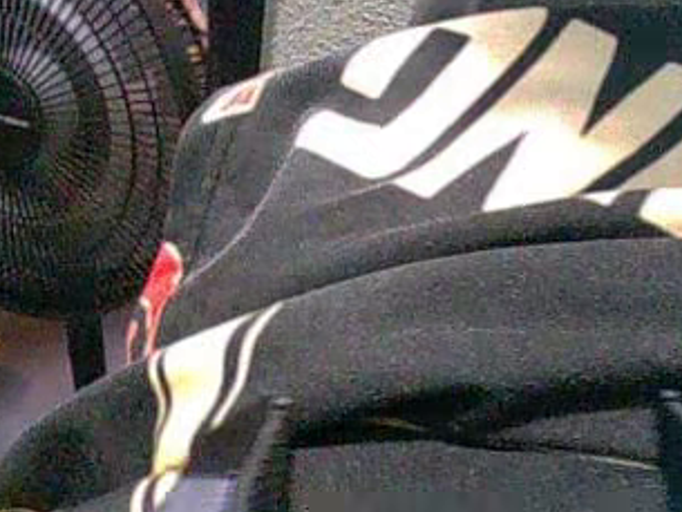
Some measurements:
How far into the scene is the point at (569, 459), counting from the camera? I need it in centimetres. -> 10.7 cm
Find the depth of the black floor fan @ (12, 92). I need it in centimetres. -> 74.8 cm
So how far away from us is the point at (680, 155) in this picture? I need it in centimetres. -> 14.5 cm
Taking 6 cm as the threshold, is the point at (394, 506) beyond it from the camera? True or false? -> True
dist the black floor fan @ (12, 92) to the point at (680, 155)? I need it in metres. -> 0.691 m
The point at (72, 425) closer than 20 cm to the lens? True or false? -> True
